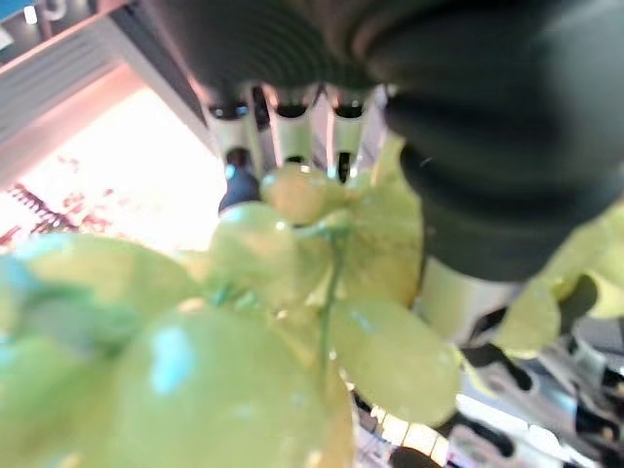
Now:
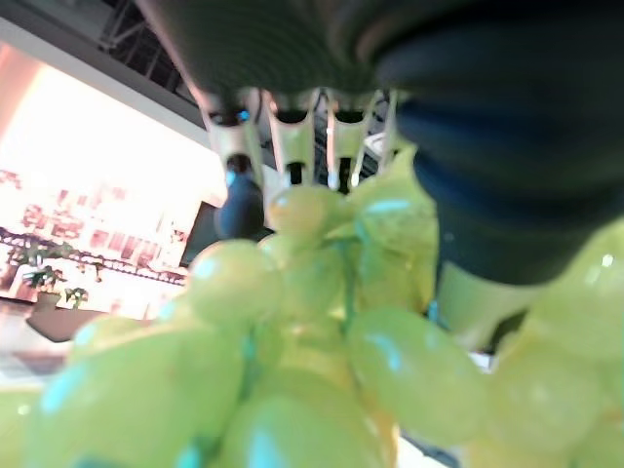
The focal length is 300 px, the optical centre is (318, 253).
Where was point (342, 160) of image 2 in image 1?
on the gripper
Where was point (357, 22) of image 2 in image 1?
on the gripper
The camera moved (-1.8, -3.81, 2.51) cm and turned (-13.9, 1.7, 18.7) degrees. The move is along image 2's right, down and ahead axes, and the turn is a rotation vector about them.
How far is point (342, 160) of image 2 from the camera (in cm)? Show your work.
In image 1: it moves with the camera, so can't triangulate
Depth ~ 14.2 cm
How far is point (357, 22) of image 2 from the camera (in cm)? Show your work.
In image 1: it moves with the camera, so can't triangulate
Depth ~ 5.3 cm
